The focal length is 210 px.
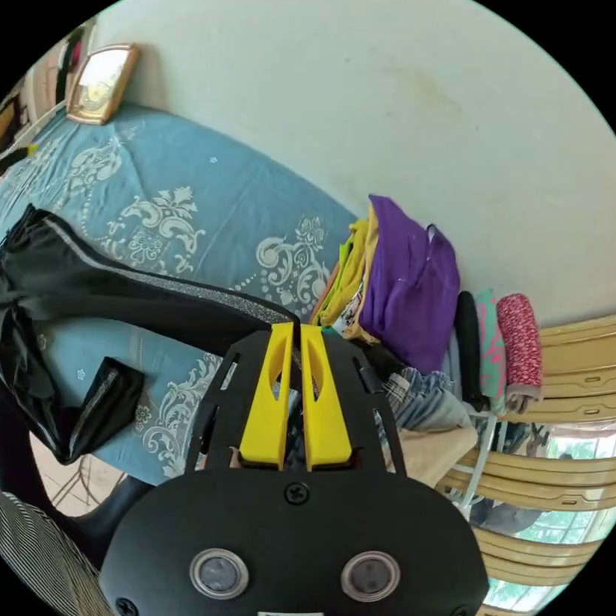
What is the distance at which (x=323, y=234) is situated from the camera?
59.3 centimetres

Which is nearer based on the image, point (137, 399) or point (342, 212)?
point (137, 399)

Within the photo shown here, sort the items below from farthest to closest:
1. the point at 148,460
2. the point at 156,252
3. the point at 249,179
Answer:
the point at 249,179 → the point at 156,252 → the point at 148,460

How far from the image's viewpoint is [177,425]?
32.1cm

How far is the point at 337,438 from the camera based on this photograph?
0.06 meters

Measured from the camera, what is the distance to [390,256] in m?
0.38

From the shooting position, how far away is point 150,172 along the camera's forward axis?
1.266ft

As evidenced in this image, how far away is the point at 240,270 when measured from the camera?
1.501ft

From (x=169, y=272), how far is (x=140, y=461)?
0.40 metres

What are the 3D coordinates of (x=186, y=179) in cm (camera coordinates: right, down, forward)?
(-30.1, -33.6, 43.1)

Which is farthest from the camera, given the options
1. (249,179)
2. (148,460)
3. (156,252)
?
(249,179)

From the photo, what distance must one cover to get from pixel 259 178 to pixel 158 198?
275 millimetres

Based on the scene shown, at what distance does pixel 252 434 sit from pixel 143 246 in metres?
0.49

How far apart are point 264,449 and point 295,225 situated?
0.56 meters

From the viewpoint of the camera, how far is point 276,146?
529mm

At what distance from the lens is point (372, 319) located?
13.42 inches

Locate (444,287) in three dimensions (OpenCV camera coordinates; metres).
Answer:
(0.342, -0.059, 0.468)

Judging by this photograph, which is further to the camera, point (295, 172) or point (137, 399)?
point (295, 172)

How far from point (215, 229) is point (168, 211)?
125 mm

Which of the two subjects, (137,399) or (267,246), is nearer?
(137,399)

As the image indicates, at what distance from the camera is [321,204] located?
0.61 metres

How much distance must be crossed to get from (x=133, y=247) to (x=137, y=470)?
0.47 metres

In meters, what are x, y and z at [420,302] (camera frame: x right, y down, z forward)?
(0.232, -0.017, 0.401)
